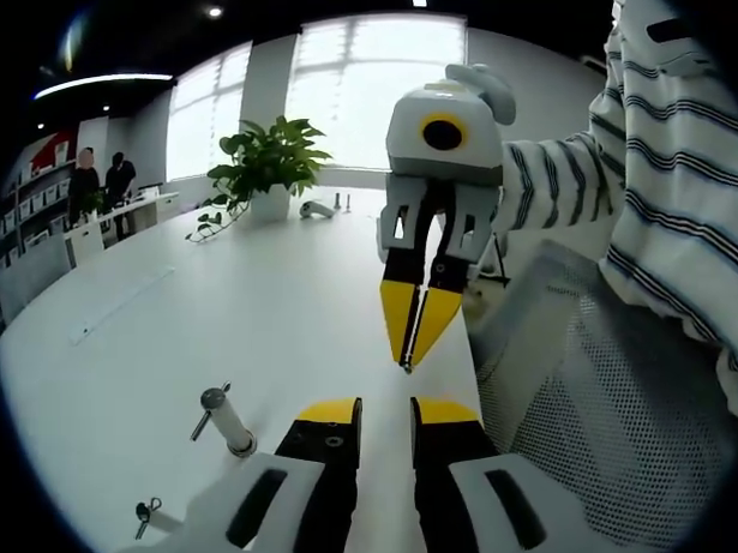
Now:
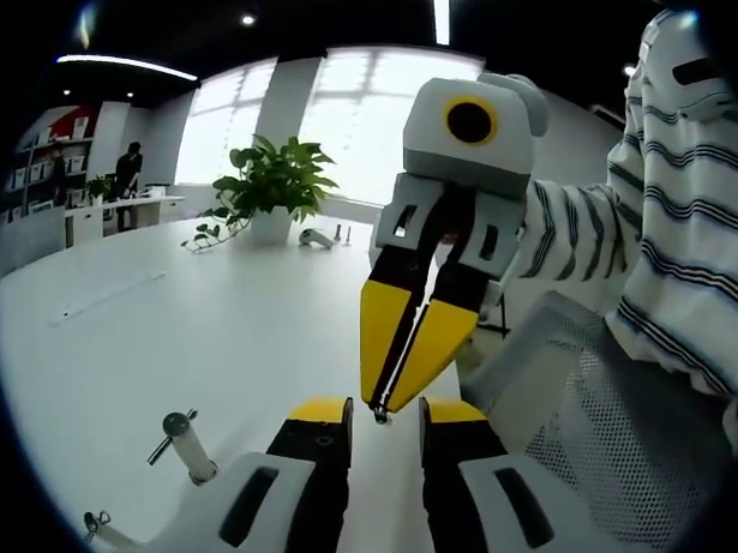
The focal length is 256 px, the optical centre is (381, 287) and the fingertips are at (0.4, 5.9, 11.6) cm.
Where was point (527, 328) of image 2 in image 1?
[525, 277]
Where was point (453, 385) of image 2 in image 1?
[461, 337]
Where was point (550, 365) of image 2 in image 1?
[550, 311]
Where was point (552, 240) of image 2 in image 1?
[532, 198]
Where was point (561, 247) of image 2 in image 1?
[541, 203]
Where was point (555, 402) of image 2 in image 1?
[557, 349]
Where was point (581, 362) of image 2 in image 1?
[580, 306]
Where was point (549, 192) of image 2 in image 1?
[525, 153]
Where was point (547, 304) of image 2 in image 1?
[541, 253]
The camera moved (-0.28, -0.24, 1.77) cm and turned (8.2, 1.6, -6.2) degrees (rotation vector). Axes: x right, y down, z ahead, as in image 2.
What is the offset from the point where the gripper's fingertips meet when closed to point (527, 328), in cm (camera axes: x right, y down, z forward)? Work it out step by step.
Match in image 1: (525, 277)
Lens distortion: too large to triangulate
Depth ≈ 25.4 cm
Right of the camera ≈ 16.5 cm
Down from the camera ≈ 4.6 cm
From the fingertips = (right, down, depth) - fingertips = (16.5, 4.6, 25.4) - (0.4, 5.9, 11.6) = (16.1, -1.3, 13.8) cm
Would closing now pinch that exact spot? no
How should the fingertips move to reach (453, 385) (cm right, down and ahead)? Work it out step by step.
Match in image 1: (461, 337)
Lens distortion: small
Without the rotation = (461, 337) rotated by (-8.2, -1.6, 6.2) degrees = (448, 384)
Disparity in x = 448 - 453 = -5 px, too small to triangulate
Depth ≈ 29.2 cm
Right of the camera ≈ 8.8 cm
Down from the camera ≈ 12.2 cm
From the fingertips = (right, down, depth) - fingertips = (8.8, 12.2, 29.2) - (0.4, 5.9, 11.6) = (8.4, 6.3, 17.6) cm
Would closing now pinch that exact spot? no
